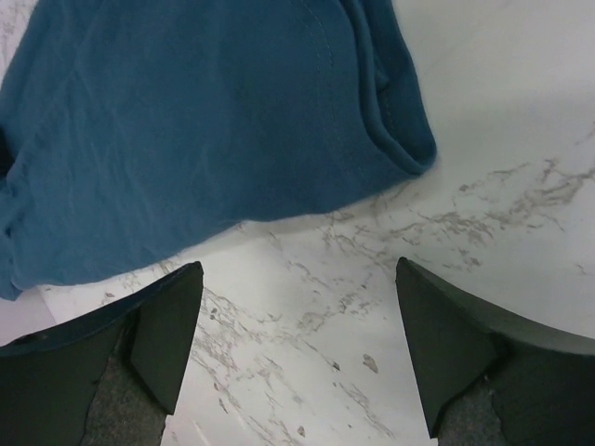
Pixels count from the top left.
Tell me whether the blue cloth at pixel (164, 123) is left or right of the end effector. Left.
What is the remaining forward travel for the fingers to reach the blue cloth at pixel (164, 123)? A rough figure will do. 9 cm.
